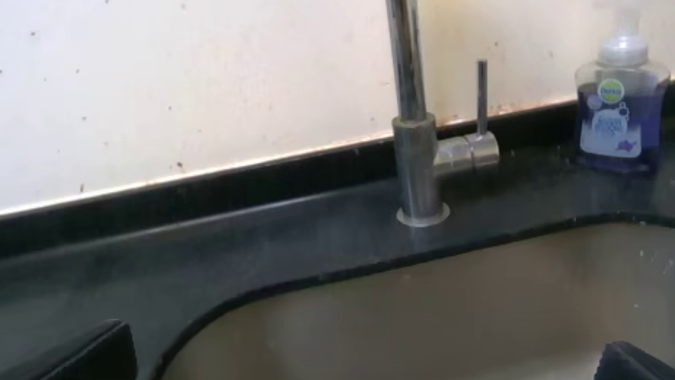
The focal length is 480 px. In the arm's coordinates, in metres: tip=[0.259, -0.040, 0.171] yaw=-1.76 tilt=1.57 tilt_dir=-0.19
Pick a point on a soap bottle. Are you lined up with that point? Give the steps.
Soap bottle: pixel (620, 105)
Spot straight below the gripper: below the picture
Error right in the picture: about 0.214 m
Error up in the picture: about 0.350 m
Picture right, in the arm's axes = (cos(yaw), sin(yaw)) = (cos(-1.76), sin(-1.76)) = (-0.188, -0.982)
Picture up, in the arm's axes = (-sin(yaw), cos(yaw)) = (0.982, -0.188)
Move = error right * picture right + error up * picture up = 0.214 * (-0.188, -0.982) + 0.350 * (0.982, -0.188) = (0.303, -0.276) m
Target = tip + move = (0.259, -0.040) + (0.303, -0.276) = (0.562, -0.316) m
Length of the move = sqrt(0.303^2 + (-0.276)^2) = 0.410 m
Lined up (within 0.02 m)? 0.410 >= 0.02, so no
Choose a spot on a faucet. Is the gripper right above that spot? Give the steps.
Faucet: pixel (403, 72)
Spot straight below the gripper: below the picture
Error right in the picture: about 0.022 m
Error up in the picture: about 0.299 m
Picture right, in the arm's axes = (cos(yaw), sin(yaw)) = (cos(-1.76), sin(-1.76)) = (-0.188, -0.982)
Picture up, in the arm's axes = (-sin(yaw), cos(yaw)) = (0.982, -0.188)
Move = error right * picture right + error up * picture up = 0.022 * (-0.188, -0.982) + 0.299 * (0.982, -0.188) = (0.289, -0.078) m
Target = tip + move = (0.259, -0.040) + (0.289, -0.078) = (0.548, -0.118) m
Length of the move = sqrt(0.289^2 + (-0.078)^2) = 0.299 m
Lined up (within 0.02 m)? 0.299 >= 0.02, so no
